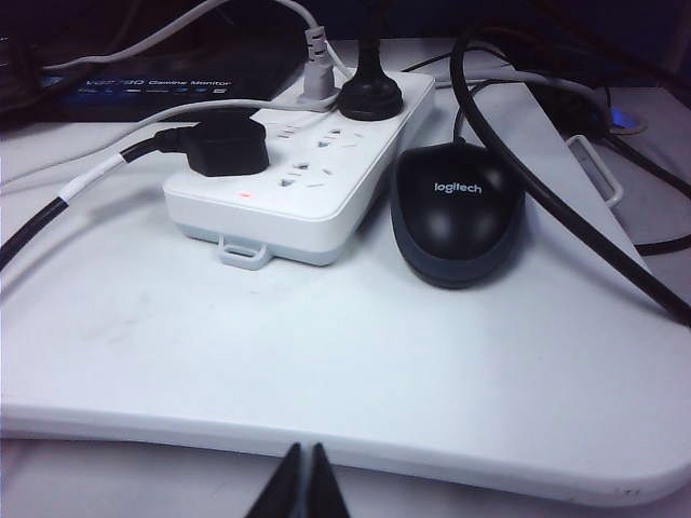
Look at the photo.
### Should you shift left or right to be lined up with the black mouse?
[A] left
[B] right
[B]

### Tell me whether the jaws would still fall short of the black mouse once pushed 0.26 meters along their axis.
[A] Yes
[B] No
[B]

### Are the gripper fingertips closer than 0.07 meters to the power strip?
[A] No
[B] Yes
[A]

